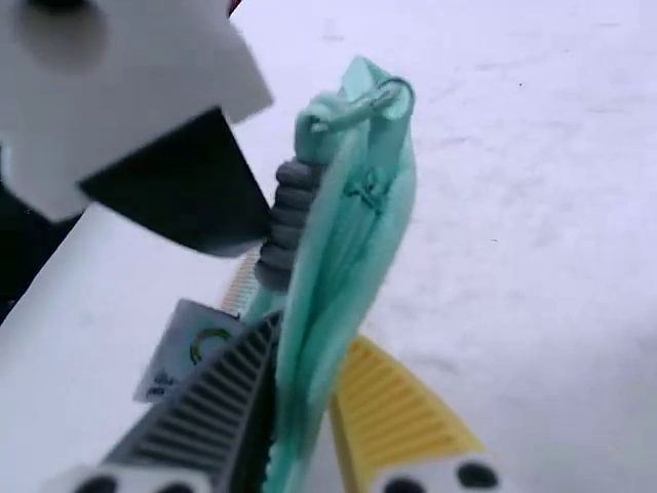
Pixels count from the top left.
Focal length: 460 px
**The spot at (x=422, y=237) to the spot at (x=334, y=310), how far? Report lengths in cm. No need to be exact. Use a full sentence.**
distance from the spot at (x=422, y=237) to the spot at (x=334, y=310) is roughly 16 cm

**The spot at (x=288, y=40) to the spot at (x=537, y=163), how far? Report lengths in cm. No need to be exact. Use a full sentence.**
distance from the spot at (x=288, y=40) to the spot at (x=537, y=163) is roughly 29 cm

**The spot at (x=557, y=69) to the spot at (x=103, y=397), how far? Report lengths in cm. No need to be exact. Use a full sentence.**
distance from the spot at (x=557, y=69) to the spot at (x=103, y=397) is roughly 35 cm

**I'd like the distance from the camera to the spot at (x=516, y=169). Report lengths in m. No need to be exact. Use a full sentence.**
In this image, the depth of the spot at (x=516, y=169) is roughly 0.25 m.

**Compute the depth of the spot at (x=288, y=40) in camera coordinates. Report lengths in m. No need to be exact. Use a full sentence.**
In this image, the depth of the spot at (x=288, y=40) is roughly 0.45 m.

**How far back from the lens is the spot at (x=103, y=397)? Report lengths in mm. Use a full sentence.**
From the lens, the spot at (x=103, y=397) is about 308 mm away.

